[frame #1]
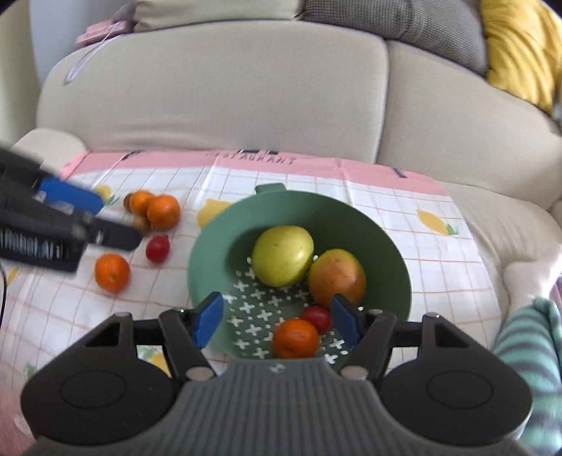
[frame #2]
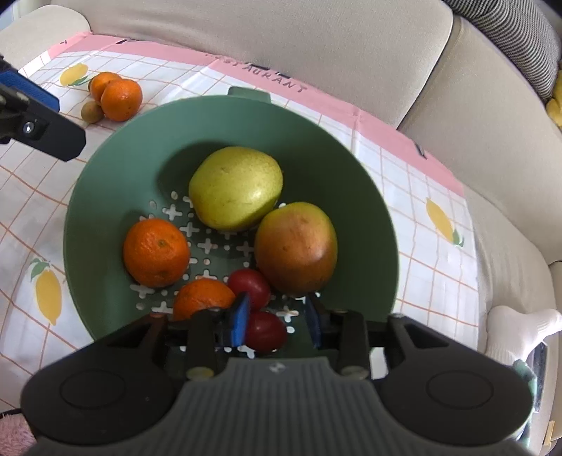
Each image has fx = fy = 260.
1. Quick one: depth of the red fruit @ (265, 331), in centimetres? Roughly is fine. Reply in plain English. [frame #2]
Approximately 17 cm.
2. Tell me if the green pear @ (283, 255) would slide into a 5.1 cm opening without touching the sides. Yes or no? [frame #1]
no
